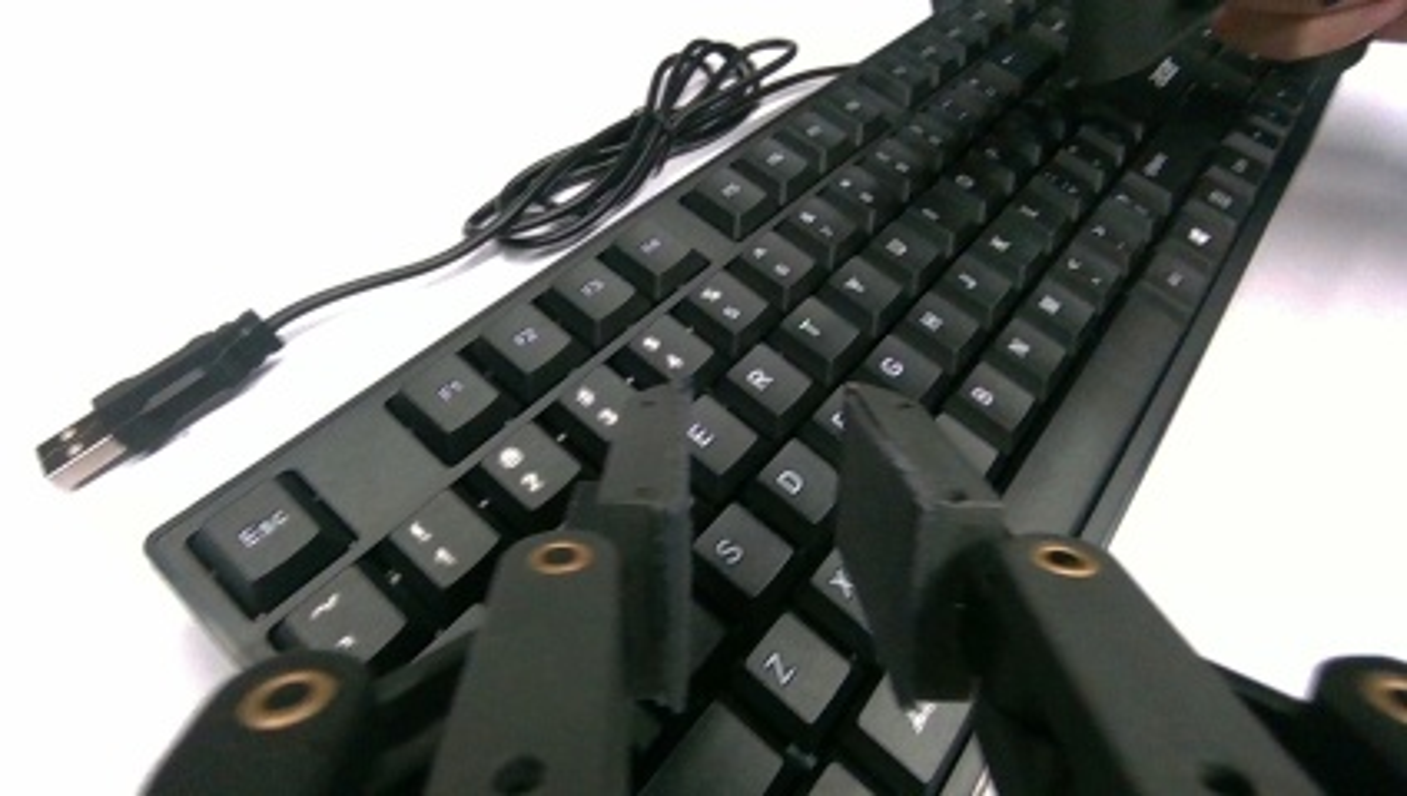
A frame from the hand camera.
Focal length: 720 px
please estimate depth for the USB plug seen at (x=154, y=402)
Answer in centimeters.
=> 13.9
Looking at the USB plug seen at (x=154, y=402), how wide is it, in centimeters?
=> 1.3
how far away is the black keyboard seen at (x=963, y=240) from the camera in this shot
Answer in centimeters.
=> 18.7
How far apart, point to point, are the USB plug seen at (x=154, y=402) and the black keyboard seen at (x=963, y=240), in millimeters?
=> 186
